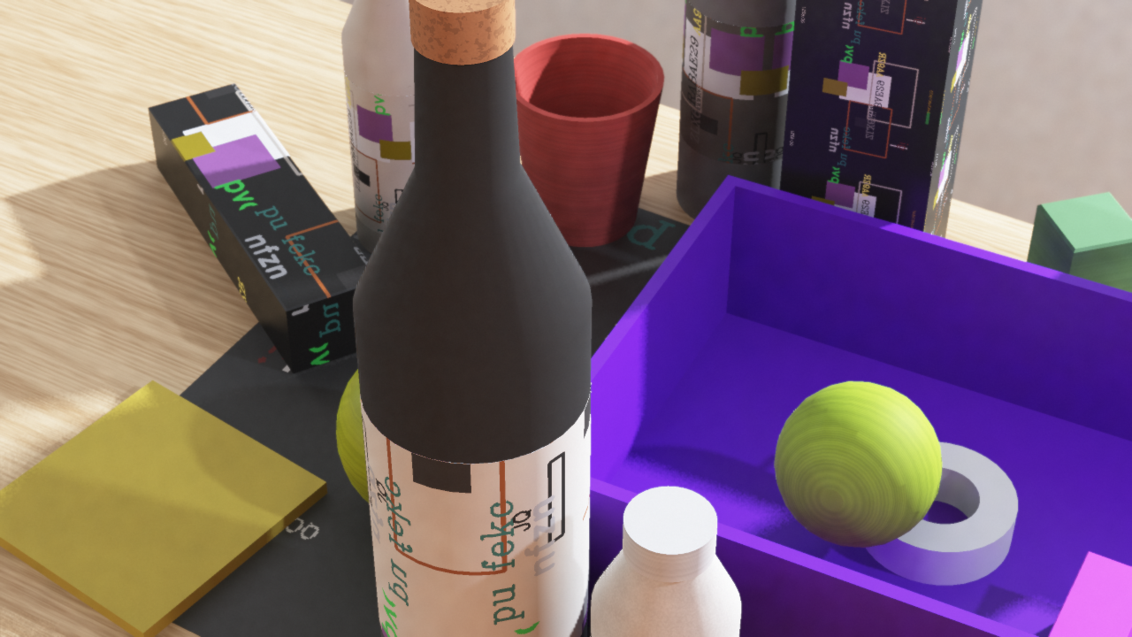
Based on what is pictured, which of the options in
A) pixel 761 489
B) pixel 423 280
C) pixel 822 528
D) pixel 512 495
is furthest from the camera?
pixel 761 489

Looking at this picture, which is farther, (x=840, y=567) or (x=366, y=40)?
(x=366, y=40)

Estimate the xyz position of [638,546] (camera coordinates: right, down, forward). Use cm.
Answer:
(2.3, 7.2, 63.6)

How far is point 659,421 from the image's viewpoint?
86.6 centimetres

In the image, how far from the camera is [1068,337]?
840 millimetres

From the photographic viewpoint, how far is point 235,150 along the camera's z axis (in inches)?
37.68

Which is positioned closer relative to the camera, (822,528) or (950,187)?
(822,528)

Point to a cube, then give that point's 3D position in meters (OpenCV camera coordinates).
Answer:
(1084, 240), at (0.233, -0.035, 0.908)

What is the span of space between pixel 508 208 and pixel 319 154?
0.434 metres

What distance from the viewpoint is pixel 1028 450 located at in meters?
0.852

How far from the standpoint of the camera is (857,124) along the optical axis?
84.5 centimetres

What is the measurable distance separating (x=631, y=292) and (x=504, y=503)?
0.983ft

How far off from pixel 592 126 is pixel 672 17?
559 mm

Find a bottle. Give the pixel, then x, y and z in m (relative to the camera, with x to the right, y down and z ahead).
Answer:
(474, 362), at (-0.028, 0.013, 0.612)

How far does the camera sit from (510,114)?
1.929 feet

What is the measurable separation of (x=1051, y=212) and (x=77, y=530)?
454 millimetres

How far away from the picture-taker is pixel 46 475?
83.5 centimetres

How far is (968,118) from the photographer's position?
1364 mm

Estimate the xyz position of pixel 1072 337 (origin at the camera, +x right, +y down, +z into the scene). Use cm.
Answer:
(21.0, 0.8, 83.9)
